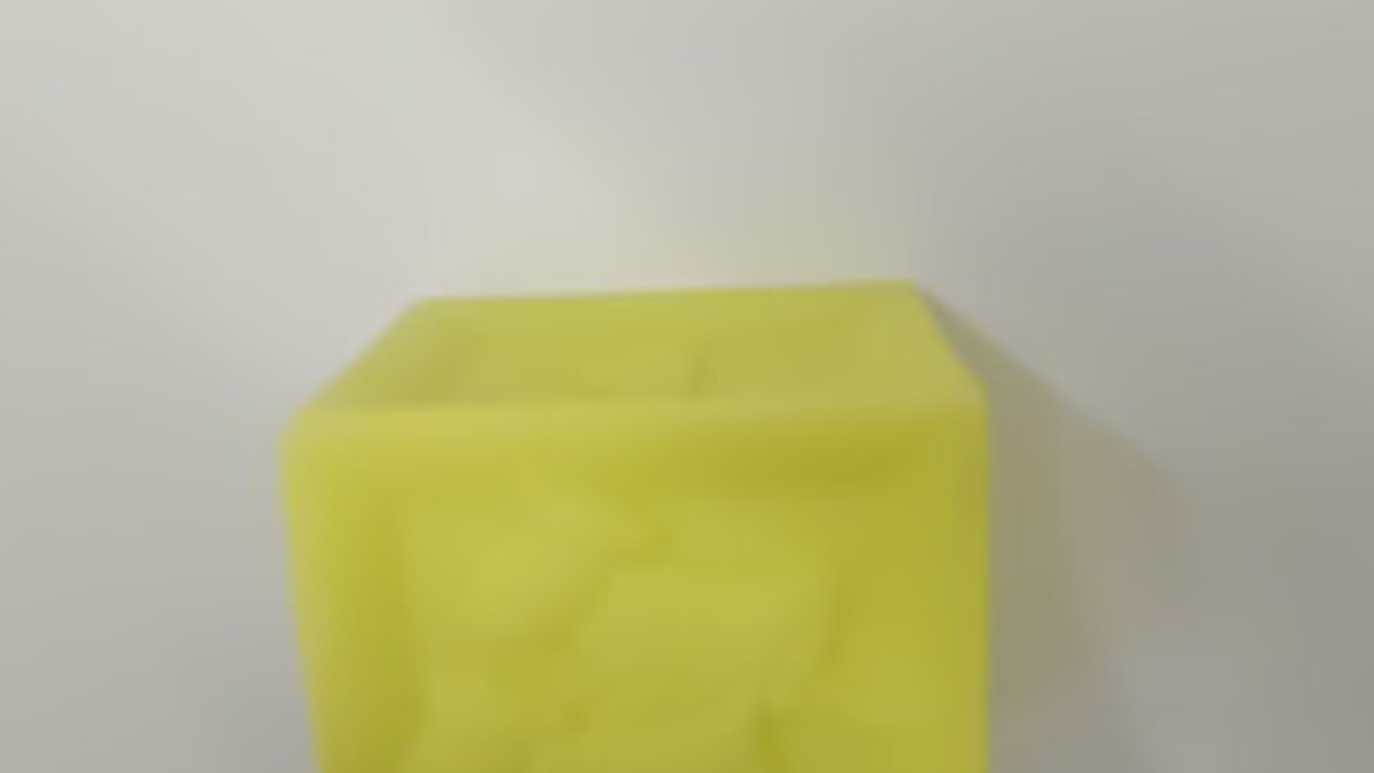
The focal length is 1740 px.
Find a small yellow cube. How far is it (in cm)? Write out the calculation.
Pixel: (637, 554)
Edge pixels: (307, 679), (983, 653)
Size in the image = √((983 - 307)² + (679 - 653)²) = 676 px
Physical size ≈ 5.2 cm
Distance from the camera = focal length × physical size / size in the image = 1740 × 5.2 / 676 = 13.4 cm
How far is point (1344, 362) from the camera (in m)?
0.179
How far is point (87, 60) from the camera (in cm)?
16.9
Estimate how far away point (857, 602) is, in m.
0.134
